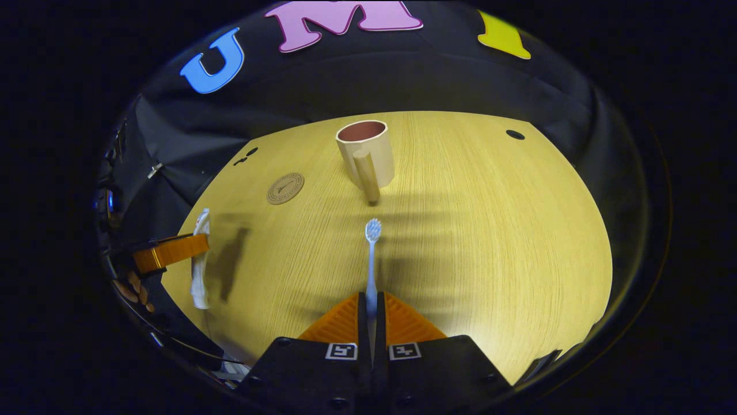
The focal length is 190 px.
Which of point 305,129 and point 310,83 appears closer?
point 310,83

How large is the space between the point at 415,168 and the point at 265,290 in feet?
1.12

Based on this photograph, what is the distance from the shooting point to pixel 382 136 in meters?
0.23

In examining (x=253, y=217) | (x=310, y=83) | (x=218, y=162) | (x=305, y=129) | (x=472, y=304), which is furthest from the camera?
(x=218, y=162)

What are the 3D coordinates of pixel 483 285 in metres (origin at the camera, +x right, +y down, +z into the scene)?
(0.135, 0.097, 0.174)

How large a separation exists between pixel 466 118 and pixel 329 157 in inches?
16.22

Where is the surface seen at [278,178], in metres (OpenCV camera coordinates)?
(-0.213, -0.091, 0.395)

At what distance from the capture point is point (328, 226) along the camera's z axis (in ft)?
0.91

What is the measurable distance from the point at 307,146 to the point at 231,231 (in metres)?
0.32

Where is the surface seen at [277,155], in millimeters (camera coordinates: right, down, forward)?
(-271, -194, 481)

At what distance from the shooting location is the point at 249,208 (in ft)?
1.15

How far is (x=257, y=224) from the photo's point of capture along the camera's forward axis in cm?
31.4

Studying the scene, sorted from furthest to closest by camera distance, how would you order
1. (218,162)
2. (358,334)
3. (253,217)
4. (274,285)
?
(218,162), (253,217), (274,285), (358,334)

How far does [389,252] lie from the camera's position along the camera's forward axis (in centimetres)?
23.1

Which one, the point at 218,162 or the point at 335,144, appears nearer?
the point at 335,144

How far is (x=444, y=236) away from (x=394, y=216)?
0.256 feet

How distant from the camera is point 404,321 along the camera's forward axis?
9.4 cm

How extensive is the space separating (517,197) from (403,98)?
43.9 cm

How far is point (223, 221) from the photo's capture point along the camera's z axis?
1.141ft

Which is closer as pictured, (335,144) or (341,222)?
(341,222)

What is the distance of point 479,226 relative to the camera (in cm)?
22.4

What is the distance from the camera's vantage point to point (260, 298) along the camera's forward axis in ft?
0.70

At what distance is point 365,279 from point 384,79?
21.26 inches
